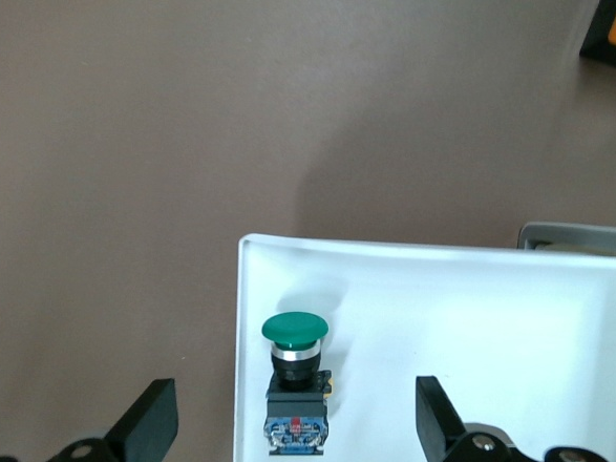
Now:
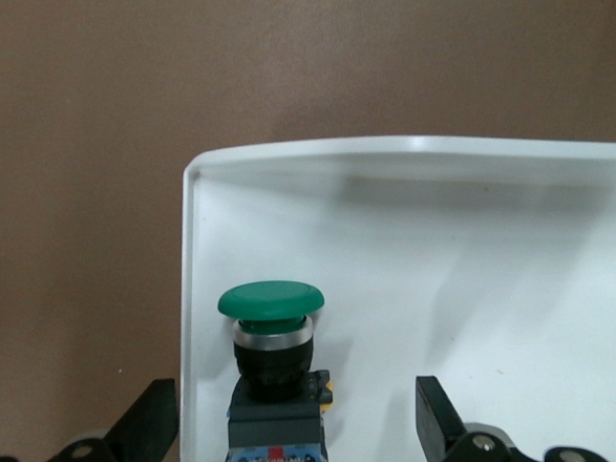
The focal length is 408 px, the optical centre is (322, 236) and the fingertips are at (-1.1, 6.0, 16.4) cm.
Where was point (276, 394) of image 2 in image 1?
[296, 386]
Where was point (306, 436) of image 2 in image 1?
[314, 412]
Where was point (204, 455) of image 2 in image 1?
[250, 420]
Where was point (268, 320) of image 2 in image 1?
[292, 343]
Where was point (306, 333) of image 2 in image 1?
[317, 349]
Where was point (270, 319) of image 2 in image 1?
[293, 343]
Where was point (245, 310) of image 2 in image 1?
[278, 335]
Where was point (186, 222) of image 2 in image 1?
[239, 269]
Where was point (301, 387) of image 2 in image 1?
[312, 382]
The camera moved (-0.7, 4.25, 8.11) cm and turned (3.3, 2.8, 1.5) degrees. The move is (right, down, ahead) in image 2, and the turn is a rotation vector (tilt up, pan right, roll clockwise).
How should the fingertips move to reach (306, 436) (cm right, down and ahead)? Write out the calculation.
Match in image 1: (314, 412)
Lens distortion: small
Corrected for the turn = (314, 412) rotated by (-3.3, -2.8, -1.5) degrees = (299, 441)
Parallax in x = 299 − 306 = -7 px, too small to triangulate
Depth ≈ 14.4 cm
Right of the camera = (x − centre x) × depth ÷ focal length = (306 − 322) × 14.4 ÷ 408 = -0.6 cm
Down from the camera = (y − centre y) × depth ÷ focal length = (436 − 236) × 14.4 ÷ 408 = 7.1 cm
Offset = (right, down, depth) − fingertips = (-0.6, 7.1, 14.4) − (-1.1, 6.0, 16.4) = (0.5, 1.1, -2.0) cm
Is that point where the fingertips would close? yes
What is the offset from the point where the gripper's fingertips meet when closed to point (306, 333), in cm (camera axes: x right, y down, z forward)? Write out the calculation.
Match in image 1: (317, 349)
Lens distortion: small
Corrected for the turn = (317, 349) rotated by (-3.3, -2.8, -1.5) degrees = (300, 375)
Parallax in y = 375 − 333 = 42 px
Pixels from centre = 375 − 236 = 139 px
Depth = (focal length × move down − pixels from centre × move ahead) ÷ parallax = (408 × 4.25 − 139 × 8.11) ÷ 42 = (1734 − 1127.29) ÷ 42 = 606.71 ÷ 42 = 14.4 cm
Right of the camera = (x − centre x) × depth ÷ focal length = (306 − 322) × 14.4 ÷ 408 = -0.6 cm
Down from the camera = (y − centre y) × depth ÷ focal length = (333 − 236) × 14.4 ÷ 408 = 3.4 cm
Offset = (right, down, depth) − fingertips = (-0.6, 3.4, 14.4) − (-1.1, 6.0, 16.4) = (0.5, -2.6, -2.0) cm
Is that point where the fingertips would close? no
